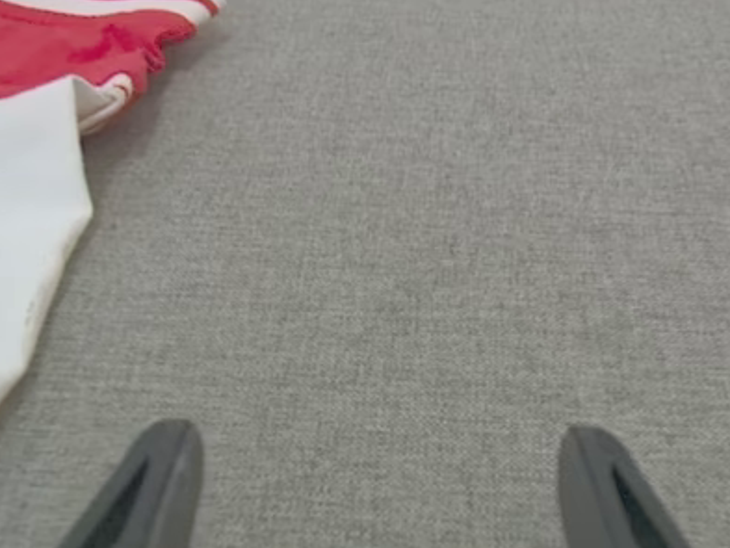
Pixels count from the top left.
Query: Camera distance of the spot at pixel (281,62)?
A: 28.1 cm
B: 48.6 cm
C: 9.4 cm
D: 16.2 cm
Result: A
Query: Which lies at a shorter distance from the camera: the spot at pixel (71,218) or the spot at pixel (64,474)?
A: the spot at pixel (64,474)
B: the spot at pixel (71,218)
Result: A
Query: How far back from the lens is the spot at pixel (454,368)?
A: 2.6 cm
B: 4.9 cm
C: 9.3 cm
D: 17.5 cm
Result: D
Query: Distance from camera: which is greater, the spot at pixel (528,229) or the spot at pixel (485,19)?
A: the spot at pixel (485,19)
B: the spot at pixel (528,229)
Result: A
Query: Please tell me the depth of the spot at pixel (251,214) as seen from the camera.
A: 10.8 cm
B: 43.5 cm
C: 21.7 cm
Result: C
Query: Estimate the real-world distance between the spot at pixel (454,368) and the spot at pixel (251,214).
A: 4.5 cm
B: 3.0 cm
C: 10.2 cm
D: 6.8 cm
Result: D
Query: Please estimate how far the spot at pixel (281,62) lies from the spot at pixel (71,218).
A: 9.6 cm
B: 3.0 cm
C: 5.4 cm
Result: A
